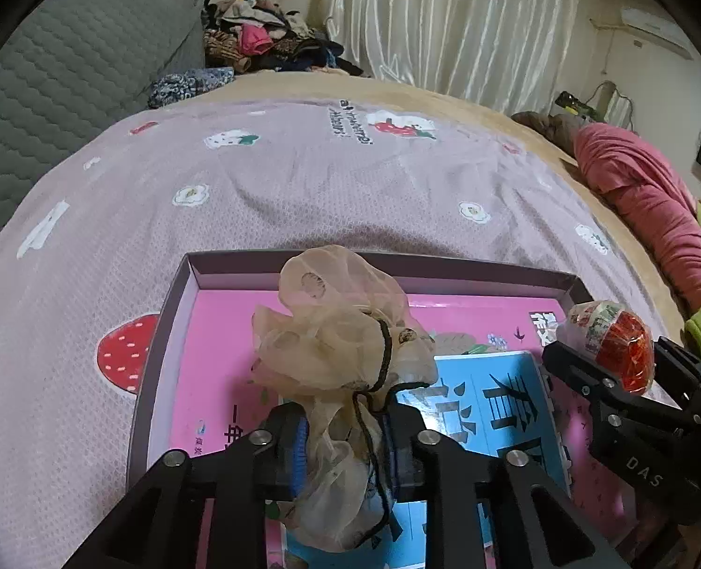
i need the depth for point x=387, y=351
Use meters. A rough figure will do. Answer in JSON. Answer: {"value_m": 0.10}
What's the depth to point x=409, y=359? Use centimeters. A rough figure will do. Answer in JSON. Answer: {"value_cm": 11}
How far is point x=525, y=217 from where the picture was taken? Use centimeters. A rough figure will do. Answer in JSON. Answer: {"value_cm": 29}
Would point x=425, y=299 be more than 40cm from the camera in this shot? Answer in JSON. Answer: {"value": false}
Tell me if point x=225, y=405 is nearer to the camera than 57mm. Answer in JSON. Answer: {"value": false}
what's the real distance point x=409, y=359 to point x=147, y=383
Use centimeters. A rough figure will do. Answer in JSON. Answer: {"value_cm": 12}
